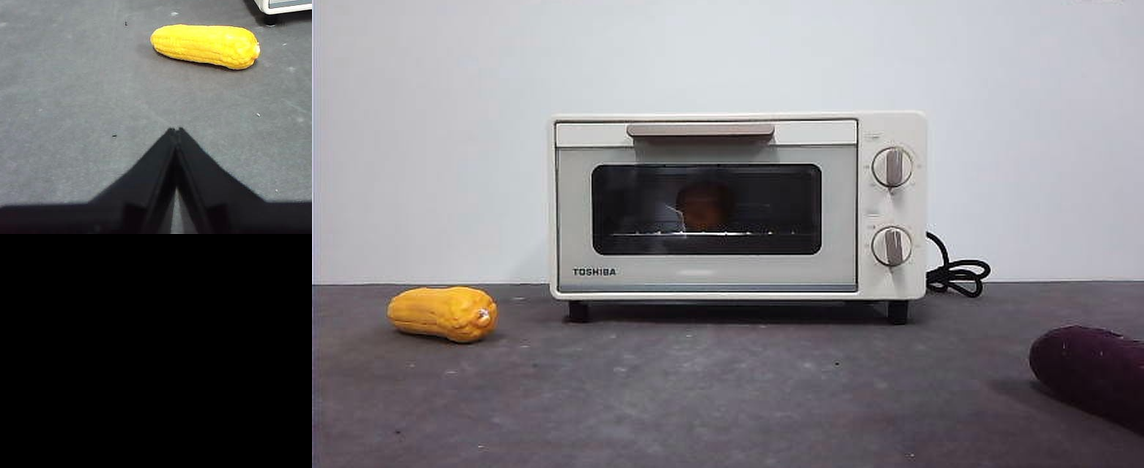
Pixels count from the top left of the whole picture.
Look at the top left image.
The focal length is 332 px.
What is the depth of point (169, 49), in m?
0.395
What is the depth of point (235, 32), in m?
0.357
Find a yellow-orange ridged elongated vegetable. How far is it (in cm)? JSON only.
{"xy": [206, 46], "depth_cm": 36.6}
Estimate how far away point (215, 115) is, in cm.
31.5
